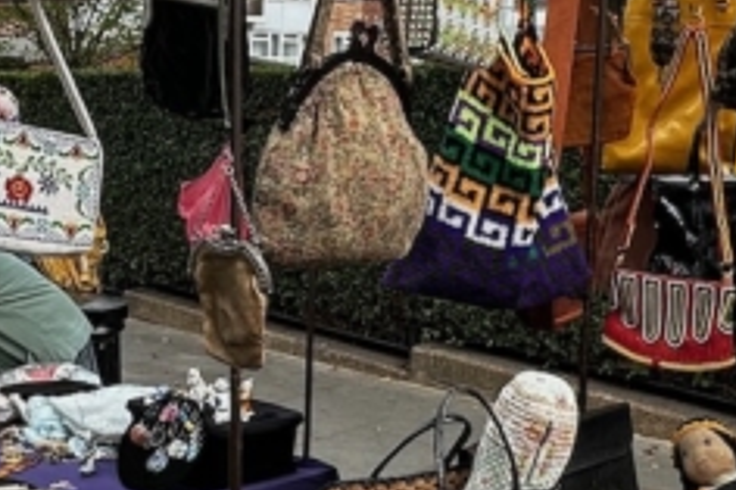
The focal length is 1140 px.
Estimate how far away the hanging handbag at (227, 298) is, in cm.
228.1
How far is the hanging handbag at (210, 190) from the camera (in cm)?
232.8
